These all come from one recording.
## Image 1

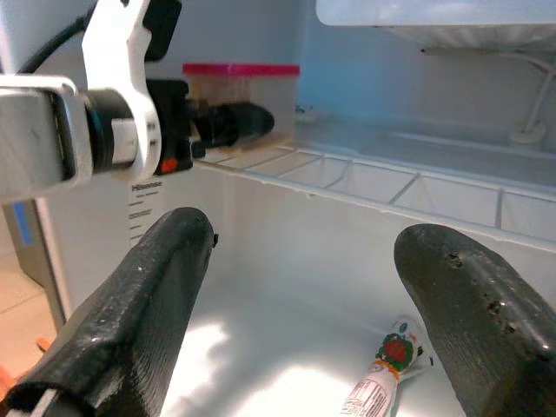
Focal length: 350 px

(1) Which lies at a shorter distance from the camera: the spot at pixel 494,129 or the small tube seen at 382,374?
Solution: small tube seen at 382,374
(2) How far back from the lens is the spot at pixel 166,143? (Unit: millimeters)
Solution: 206
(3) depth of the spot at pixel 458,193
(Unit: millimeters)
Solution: 255
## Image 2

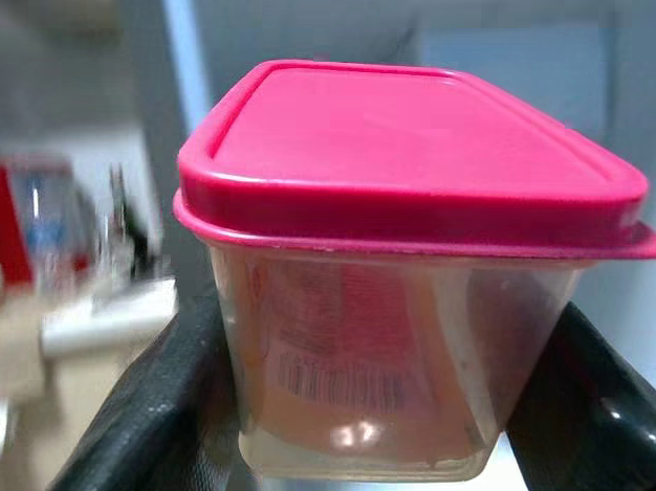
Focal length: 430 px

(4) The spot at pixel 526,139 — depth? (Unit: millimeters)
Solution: 73
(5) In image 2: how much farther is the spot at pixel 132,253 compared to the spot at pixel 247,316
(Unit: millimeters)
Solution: 892
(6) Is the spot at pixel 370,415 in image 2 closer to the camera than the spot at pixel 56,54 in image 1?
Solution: Yes
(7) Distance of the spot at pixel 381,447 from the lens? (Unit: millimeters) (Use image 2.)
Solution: 80
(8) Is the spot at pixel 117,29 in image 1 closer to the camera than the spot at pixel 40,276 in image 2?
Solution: Yes
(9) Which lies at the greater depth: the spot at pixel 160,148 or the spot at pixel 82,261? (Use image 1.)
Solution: spot at pixel 82,261
